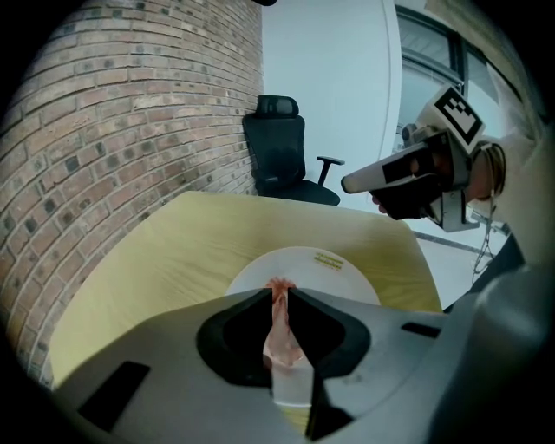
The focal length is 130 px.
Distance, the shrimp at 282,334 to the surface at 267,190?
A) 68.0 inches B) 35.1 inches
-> B
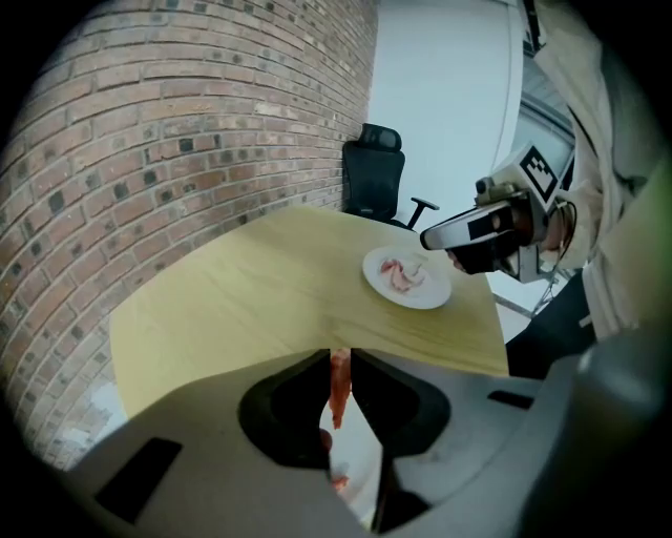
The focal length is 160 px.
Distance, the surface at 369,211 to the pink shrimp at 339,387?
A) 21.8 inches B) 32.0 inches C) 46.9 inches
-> B
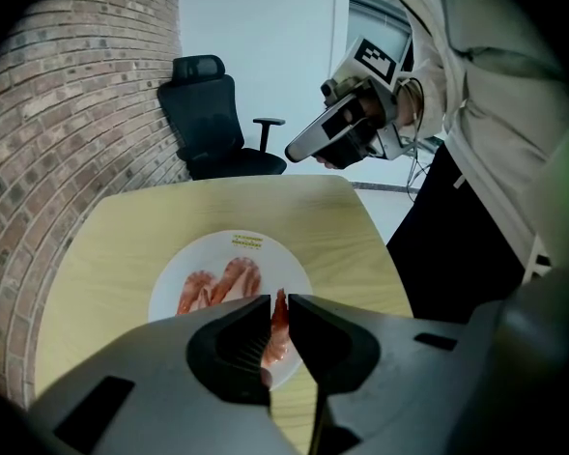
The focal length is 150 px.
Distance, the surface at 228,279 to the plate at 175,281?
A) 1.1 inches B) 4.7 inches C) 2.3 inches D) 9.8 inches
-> C
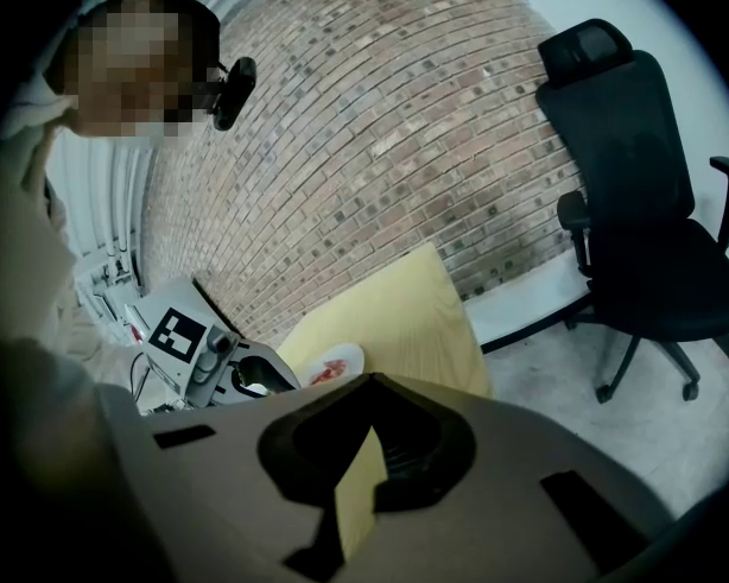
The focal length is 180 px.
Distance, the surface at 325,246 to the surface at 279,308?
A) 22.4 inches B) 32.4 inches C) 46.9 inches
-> A
